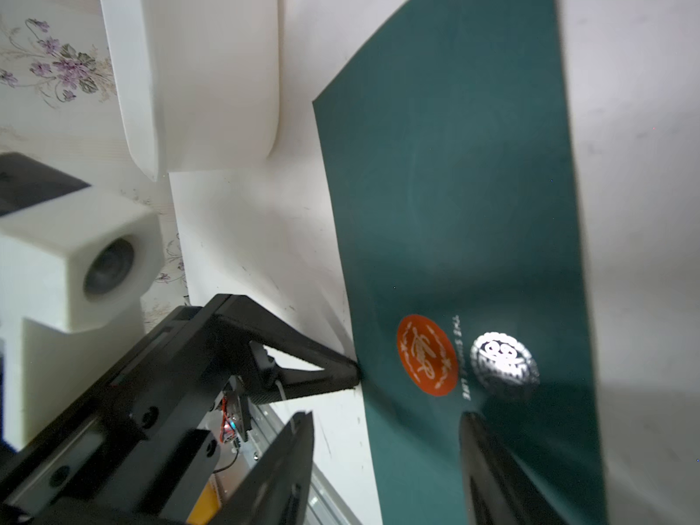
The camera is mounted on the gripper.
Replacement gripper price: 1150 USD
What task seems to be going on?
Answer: Unclear; perhaps reaching for the flat green item
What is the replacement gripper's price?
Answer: 1150 USD
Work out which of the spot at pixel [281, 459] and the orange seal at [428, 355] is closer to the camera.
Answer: The spot at pixel [281, 459].
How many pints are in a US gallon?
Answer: 8 pints
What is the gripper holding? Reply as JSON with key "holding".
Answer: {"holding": null}
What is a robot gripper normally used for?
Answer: Grasping and moving objects
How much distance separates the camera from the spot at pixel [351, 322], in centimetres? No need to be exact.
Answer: 16 cm.
